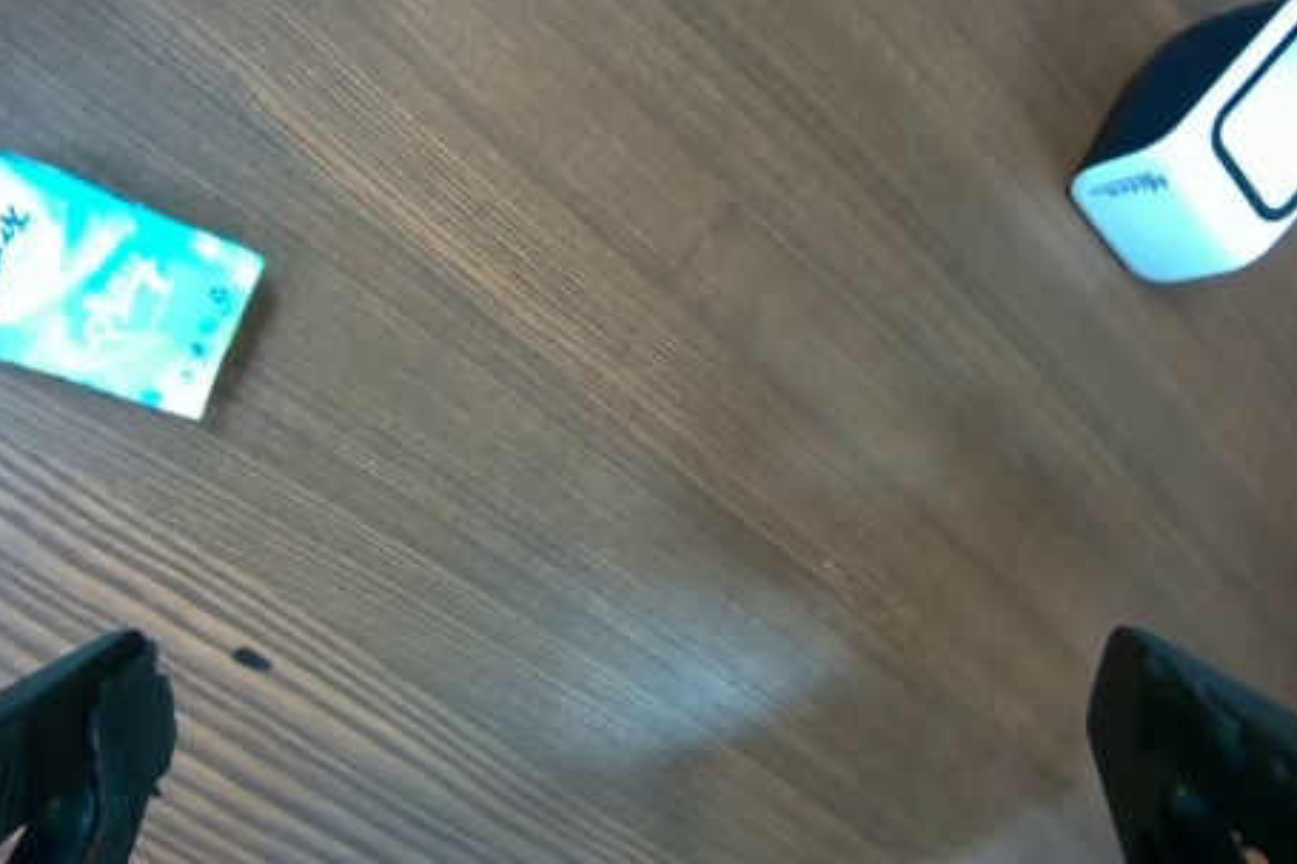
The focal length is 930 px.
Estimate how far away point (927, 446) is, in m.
0.428
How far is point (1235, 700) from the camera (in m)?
0.075
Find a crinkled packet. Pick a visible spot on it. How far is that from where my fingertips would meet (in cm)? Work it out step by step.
Where the fingertips would meet: at (622, 680), depth ≈ 9.5 cm
Crinkled packet: at (89, 292), depth ≈ 25.0 cm
Forward = object depth − fingertip depth = 25.0 − 9.5 = 15.5 cm
Right of the fingertips ≈ -14.7 cm
Down from the fingertips ≈ -5.0 cm
Distance = √(forward² + right² + down²) = √(15.5² + (-14.7)² + (-5.0)²) = 21.9 cm
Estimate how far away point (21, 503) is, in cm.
27.1
